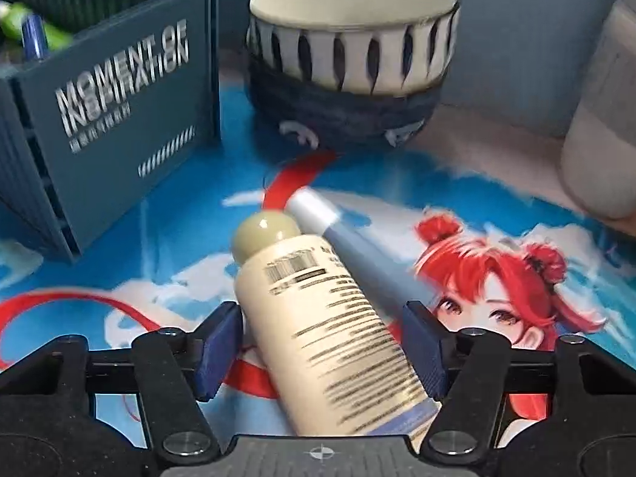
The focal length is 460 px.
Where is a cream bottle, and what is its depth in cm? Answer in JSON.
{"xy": [336, 366], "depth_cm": 11.2}
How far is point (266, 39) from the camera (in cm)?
20.0
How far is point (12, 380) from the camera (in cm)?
6.6
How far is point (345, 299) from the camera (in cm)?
12.6
